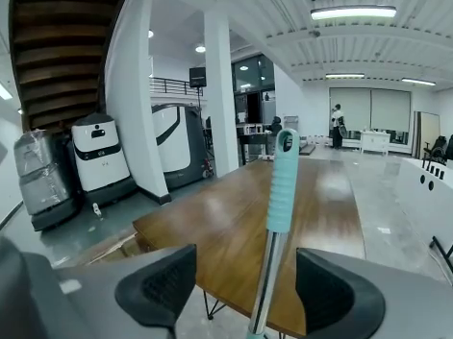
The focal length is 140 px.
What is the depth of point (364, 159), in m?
3.457
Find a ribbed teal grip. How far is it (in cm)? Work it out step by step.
Location: (286, 160)
Endpoints: (277, 232), (290, 129)
Apparent size = √((290 - 277)² + (232 - 129)²) = 104 px
Actual size ≈ 9.5 cm
Distance = focal length · actual size / apparent size = 140 · 9.5 / 104 = 12.8 cm
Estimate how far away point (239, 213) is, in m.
0.415
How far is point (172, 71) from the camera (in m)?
5.852
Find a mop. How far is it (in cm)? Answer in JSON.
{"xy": [279, 215], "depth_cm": 12.5}
